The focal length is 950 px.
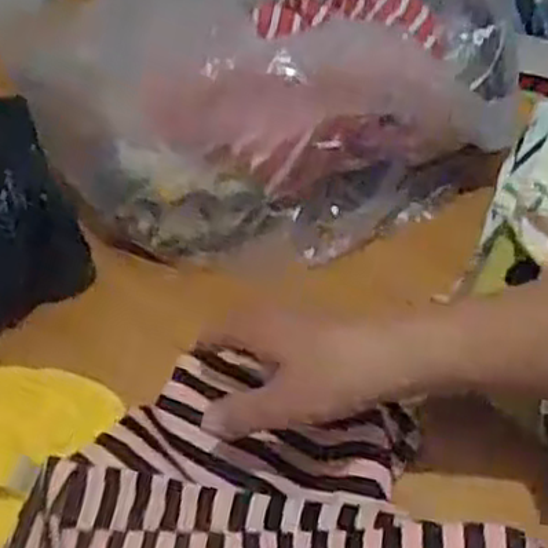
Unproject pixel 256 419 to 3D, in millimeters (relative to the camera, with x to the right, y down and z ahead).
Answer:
(-9, 72, 481)

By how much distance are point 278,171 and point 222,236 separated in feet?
0.221

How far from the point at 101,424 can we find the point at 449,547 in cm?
21.7

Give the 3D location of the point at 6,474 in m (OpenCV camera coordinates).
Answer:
(-0.150, 0.111, 0.542)

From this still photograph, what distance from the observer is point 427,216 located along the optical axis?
666 millimetres

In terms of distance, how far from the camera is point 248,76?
23.78 inches

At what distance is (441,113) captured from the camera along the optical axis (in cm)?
62.2

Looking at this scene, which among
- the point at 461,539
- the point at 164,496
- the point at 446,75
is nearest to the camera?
the point at 461,539

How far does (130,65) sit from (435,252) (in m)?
0.249

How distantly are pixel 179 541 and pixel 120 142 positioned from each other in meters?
0.289

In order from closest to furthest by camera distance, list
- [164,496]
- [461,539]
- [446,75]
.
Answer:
[461,539]
[164,496]
[446,75]

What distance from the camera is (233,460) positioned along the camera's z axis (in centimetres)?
53.7

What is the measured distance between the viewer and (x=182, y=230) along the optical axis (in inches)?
26.66

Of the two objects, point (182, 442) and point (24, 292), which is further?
point (24, 292)

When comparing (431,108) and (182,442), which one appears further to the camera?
(431,108)

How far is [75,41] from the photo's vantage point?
0.625 meters

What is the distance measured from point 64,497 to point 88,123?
0.265m

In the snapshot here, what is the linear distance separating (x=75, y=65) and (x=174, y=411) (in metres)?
0.242

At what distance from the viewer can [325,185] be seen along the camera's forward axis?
0.644 metres

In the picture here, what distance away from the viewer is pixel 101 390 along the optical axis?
589 mm

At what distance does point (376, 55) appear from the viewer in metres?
0.587

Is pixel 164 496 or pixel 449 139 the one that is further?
pixel 449 139

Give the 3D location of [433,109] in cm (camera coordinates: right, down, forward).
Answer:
(10.5, -10.9, 61.9)
